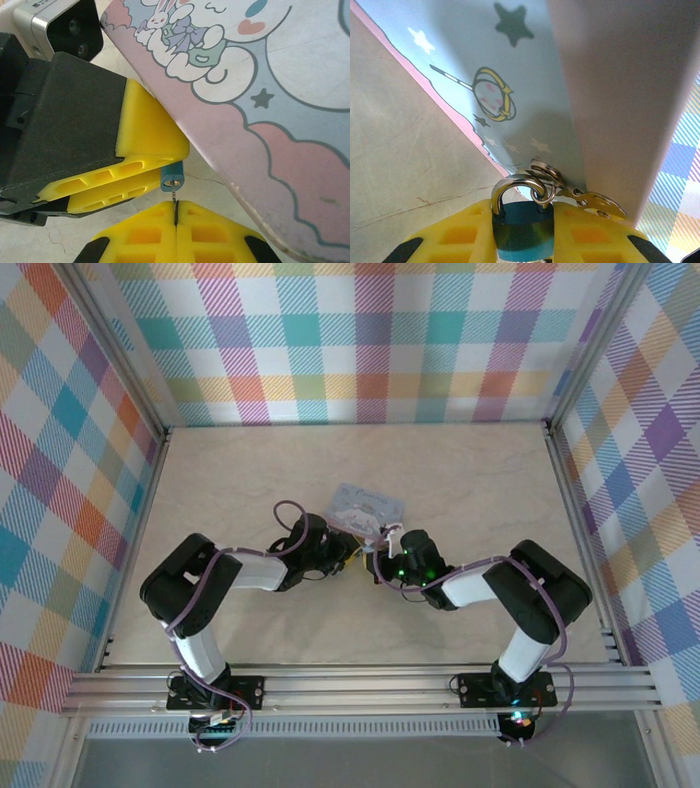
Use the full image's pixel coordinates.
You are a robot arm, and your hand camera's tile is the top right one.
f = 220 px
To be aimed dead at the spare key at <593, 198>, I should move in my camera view up.
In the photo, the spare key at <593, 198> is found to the right of the gripper.
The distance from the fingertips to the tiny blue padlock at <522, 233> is 1.8 cm.
